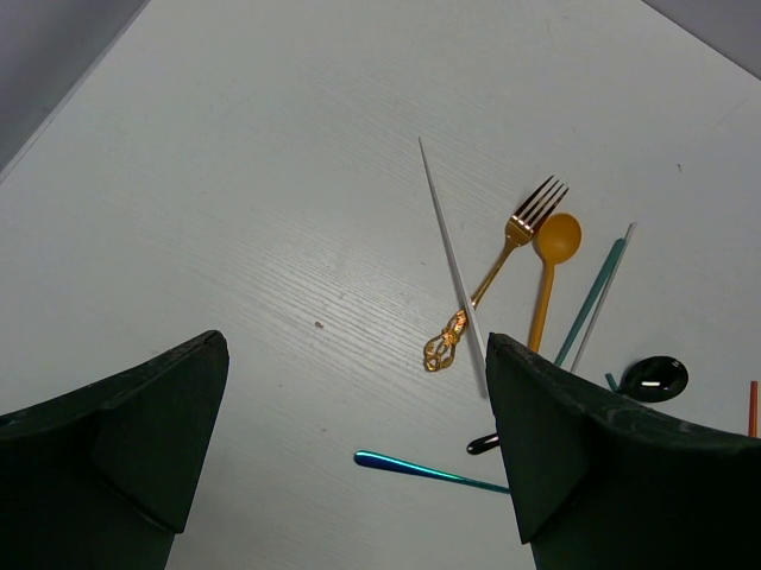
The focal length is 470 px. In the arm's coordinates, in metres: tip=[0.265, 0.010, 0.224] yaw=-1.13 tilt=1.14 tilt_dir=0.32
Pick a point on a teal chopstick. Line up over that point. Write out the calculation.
Teal chopstick: pixel (620, 244)
Spot straight below the gripper: (291, 377)
Offset right in the image ≈ 0.301 m
Offset up in the image ≈ 0.129 m
Image right, in the arm's axes = (cos(yaw), sin(yaw)) = (cos(-1.13), sin(-1.13)) = (0.427, -0.904)
Image up, in the arm's axes = (-sin(yaw), cos(yaw)) = (0.904, 0.427)
Move = offset right * image right + offset up * image up = 0.301 * (0.427, -0.904) + 0.129 * (0.904, 0.427) = (0.245, -0.217) m
Goal = tip + move = (0.265, 0.010) + (0.245, -0.217) = (0.510, -0.207) m
Distance to move = sqrt(0.245^2 + (-0.217)^2) = 0.327 m
Lined up before the move (within 0.02 m)? 0.327 >= 0.02, so no
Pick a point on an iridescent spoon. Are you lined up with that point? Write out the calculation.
Iridescent spoon: pixel (371, 460)
Spot straight below the gripper: (291, 377)
Offset right in the image ≈ 0.063 m
Offset up in the image ≈ -0.061 m
Image right, in the arm's axes = (cos(yaw), sin(yaw)) = (cos(-1.13), sin(-1.13)) = (0.427, -0.904)
Image up, in the arm's axes = (-sin(yaw), cos(yaw)) = (0.904, 0.427)
Move = offset right * image right + offset up * image up = 0.063 * (0.427, -0.904) + (-0.061) * (0.904, 0.427) = (-0.028, -0.083) m
Goal = tip + move = (0.265, 0.010) + (-0.028, -0.083) = (0.237, -0.073) m
Distance to move = sqrt((-0.028)^2 + (-0.083)^2) = 0.088 m
Lined up (within 0.02 m)? 0.088 >= 0.02, so no
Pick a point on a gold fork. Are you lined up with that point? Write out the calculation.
Gold fork: pixel (535, 210)
Spot straight below the gripper: (291, 377)
Offset right in the image ≈ 0.212 m
Offset up in the image ≈ 0.152 m
Image right, in the arm's axes = (cos(yaw), sin(yaw)) = (cos(-1.13), sin(-1.13)) = (0.427, -0.904)
Image up, in the arm's axes = (-sin(yaw), cos(yaw)) = (0.904, 0.427)
Move = offset right * image right + offset up * image up = 0.212 * (0.427, -0.904) + 0.152 * (0.904, 0.427) = (0.228, -0.127) m
Goal = tip + move = (0.265, 0.010) + (0.228, -0.127) = (0.493, -0.117) m
Distance to move = sqrt(0.228^2 + (-0.127)^2) = 0.261 m
Lined up (within 0.02 m)? 0.261 >= 0.02, so no
